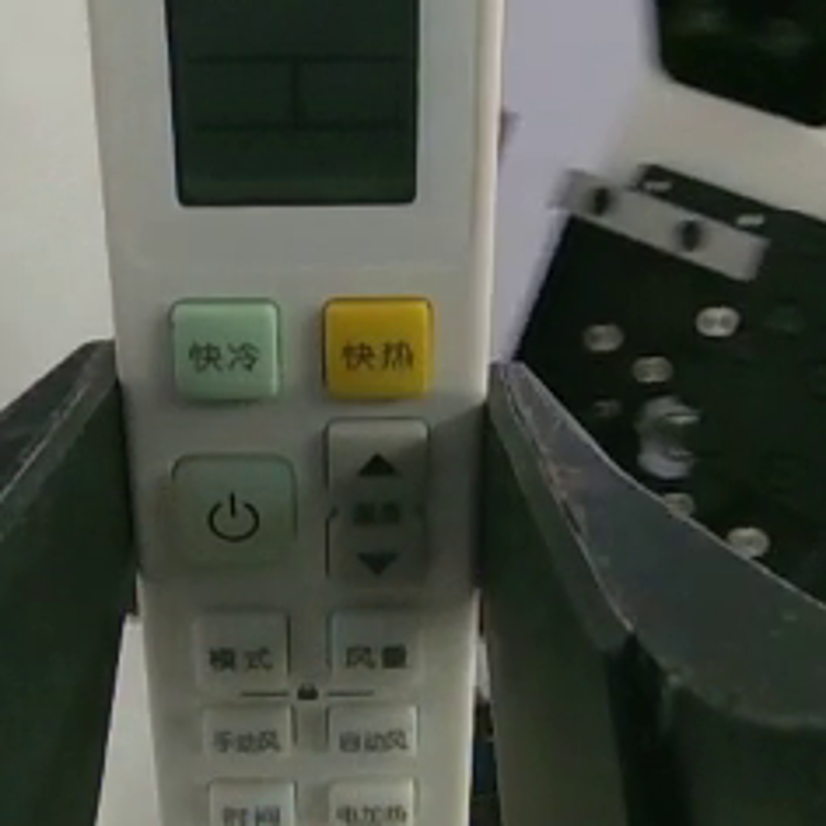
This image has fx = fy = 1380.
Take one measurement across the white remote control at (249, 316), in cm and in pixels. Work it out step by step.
True size ≈ 3.4 cm
Edges: (117, 316), (488, 316)
Size in pixels = 488 - 117 = 371 px
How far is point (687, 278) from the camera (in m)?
0.263
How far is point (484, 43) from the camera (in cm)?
11.8
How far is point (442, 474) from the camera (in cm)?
13.3
